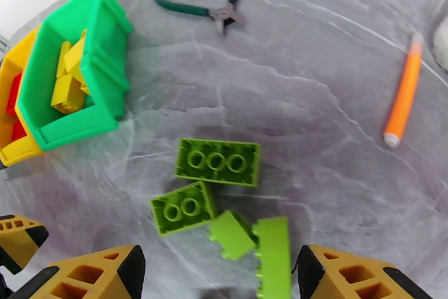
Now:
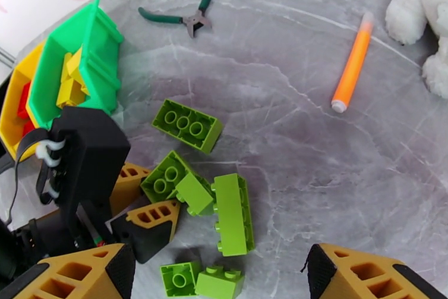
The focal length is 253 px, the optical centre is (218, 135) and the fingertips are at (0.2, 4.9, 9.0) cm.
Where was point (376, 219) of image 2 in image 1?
[412, 258]
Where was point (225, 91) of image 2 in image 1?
[264, 108]
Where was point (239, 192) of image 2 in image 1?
[287, 238]
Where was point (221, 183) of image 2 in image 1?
[266, 227]
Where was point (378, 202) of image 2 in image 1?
[415, 242]
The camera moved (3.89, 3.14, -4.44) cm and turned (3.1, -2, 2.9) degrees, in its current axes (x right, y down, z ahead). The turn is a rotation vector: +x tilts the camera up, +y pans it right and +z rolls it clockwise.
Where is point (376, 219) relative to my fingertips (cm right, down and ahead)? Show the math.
In image 1: (412, 258)
Lens distortion: too large to triangulate
Depth ≈ 17.0 cm
Right of the camera ≈ 13.4 cm
Down from the camera ≈ 7.1 cm
From the fingertips = (right, down, depth) - fingertips = (13.4, 7.1, 17.0) - (0.2, 4.9, 9.0) = (13.2, 2.2, 8.0) cm
Between the fingers? no
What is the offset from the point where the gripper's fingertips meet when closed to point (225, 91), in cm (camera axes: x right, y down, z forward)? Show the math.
In image 1: (264, 108)
Lens distortion: small
Without the rotation = (264, 108) rotated by (-3.1, 2, -2.9) degrees = (272, 119)
Parallax in x = 272 - 225 = 47 px
Pixels from centre = 272 - 218 = 54 px
Depth = (focal length × move right - pixels from centre × move ahead) / parallax = (253 × 3.89 - 54 × (-4.44)) / 47 = (984.17 - (-239.76)) / 47 = 1223.93 / 47 = 26.0 cm
Right of the camera = (x - centre x) × depth / focal length = (225 - 218) × 26.0 / 253 = 0.7 cm
Down from the camera = (y - centre y) × depth / focal length = (91 - 135) × 26.0 / 253 = -4.5 cm
From the fingertips = (right, down, depth) - fingertips = (0.7, -4.5, 26.0) - (0.2, 4.9, 9.0) = (0.5, -9.4, 17.0) cm
Between the fingers? no
